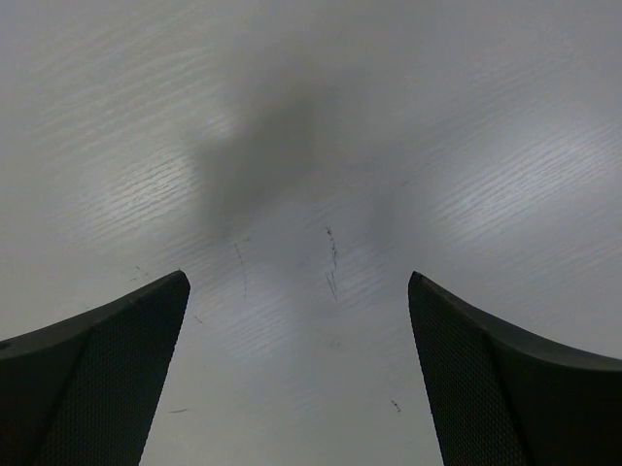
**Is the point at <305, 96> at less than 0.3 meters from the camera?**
Yes

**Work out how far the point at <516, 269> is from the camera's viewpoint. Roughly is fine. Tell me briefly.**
The camera is 0.24 meters from the point at <516, 269>.

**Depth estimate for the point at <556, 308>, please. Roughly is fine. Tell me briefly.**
0.26 meters from the camera.

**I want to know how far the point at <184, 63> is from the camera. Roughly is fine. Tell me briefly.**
I'd estimate 0.19 meters.

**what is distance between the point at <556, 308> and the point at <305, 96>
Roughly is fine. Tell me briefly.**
About 0.22 meters, straight-line.

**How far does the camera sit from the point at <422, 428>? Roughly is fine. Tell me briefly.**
Estimated at 0.27 meters.

